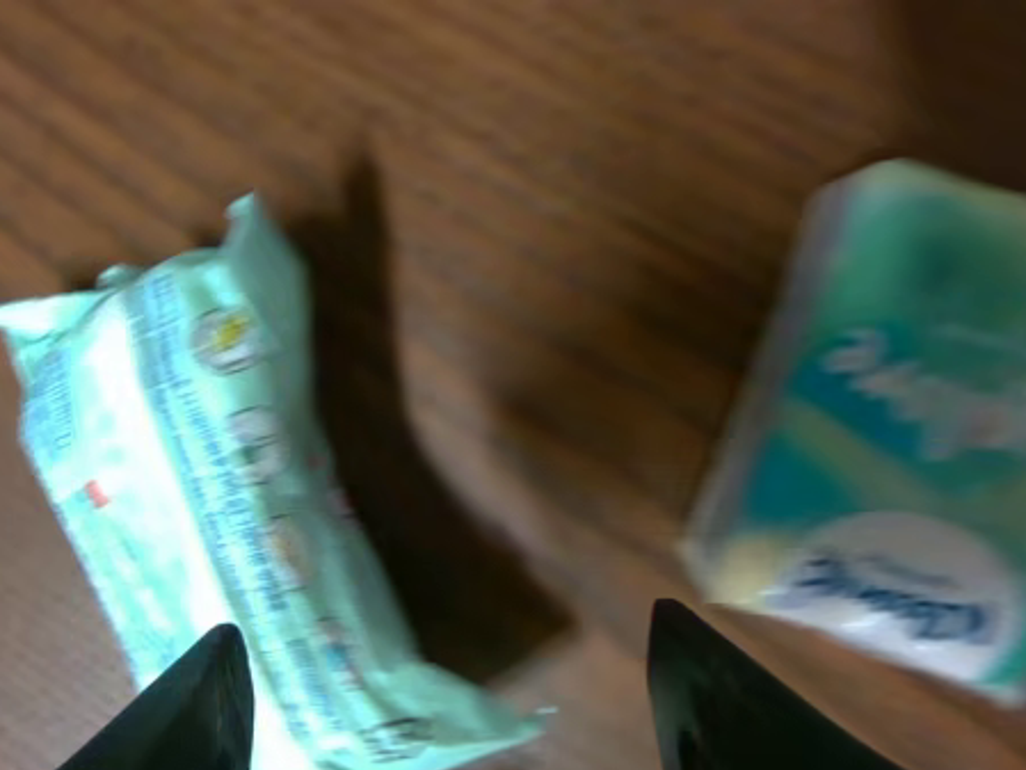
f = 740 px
Does the round label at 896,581 appear to the left or to the right of the green packet at 174,444 in the frame? Answer: right
On screen, is the round label positioned down or up compared with the green packet at 174,444? Answer: down
In the frame, is the teal packet at 942,423 to the right or to the left of the green packet at 174,444? Answer: right
Which direction in the image, down or up, should the round label be moved toward the teal packet at 942,423? Answer: up
